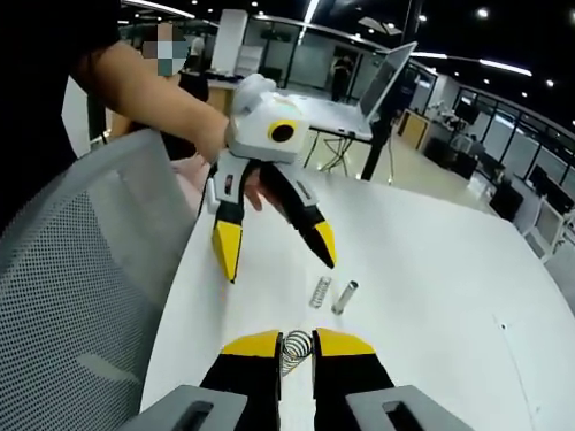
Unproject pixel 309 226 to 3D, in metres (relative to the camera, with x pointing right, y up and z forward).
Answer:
(0.022, -0.011, 0.236)

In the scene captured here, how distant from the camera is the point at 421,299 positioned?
13.40 inches

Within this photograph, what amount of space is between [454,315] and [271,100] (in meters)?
0.422

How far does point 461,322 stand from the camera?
30.6cm

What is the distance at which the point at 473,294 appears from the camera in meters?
0.367

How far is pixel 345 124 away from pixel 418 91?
613.9cm

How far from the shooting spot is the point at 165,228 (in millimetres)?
313

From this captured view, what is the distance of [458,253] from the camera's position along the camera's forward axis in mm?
476

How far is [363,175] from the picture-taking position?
756 millimetres

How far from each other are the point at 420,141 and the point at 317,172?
4924mm

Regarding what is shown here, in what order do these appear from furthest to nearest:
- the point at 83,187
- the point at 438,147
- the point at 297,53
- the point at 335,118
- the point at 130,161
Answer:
the point at 297,53
the point at 438,147
the point at 335,118
the point at 130,161
the point at 83,187

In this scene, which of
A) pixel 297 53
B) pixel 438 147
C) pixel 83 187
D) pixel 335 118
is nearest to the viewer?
pixel 83 187

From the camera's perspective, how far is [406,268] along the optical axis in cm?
39.8

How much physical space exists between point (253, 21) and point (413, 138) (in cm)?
453.8

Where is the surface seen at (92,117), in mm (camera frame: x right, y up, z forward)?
(-1816, 940, 1596)

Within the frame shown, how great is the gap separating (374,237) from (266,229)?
0.690 ft

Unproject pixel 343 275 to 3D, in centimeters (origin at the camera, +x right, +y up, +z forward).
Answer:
(8.5, -9.1, 35.7)

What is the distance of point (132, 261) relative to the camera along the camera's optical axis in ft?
0.795

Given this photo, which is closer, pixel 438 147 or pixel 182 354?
pixel 182 354

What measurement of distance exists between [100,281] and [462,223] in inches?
33.56

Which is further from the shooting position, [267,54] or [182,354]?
[267,54]

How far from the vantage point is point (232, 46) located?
454.1cm
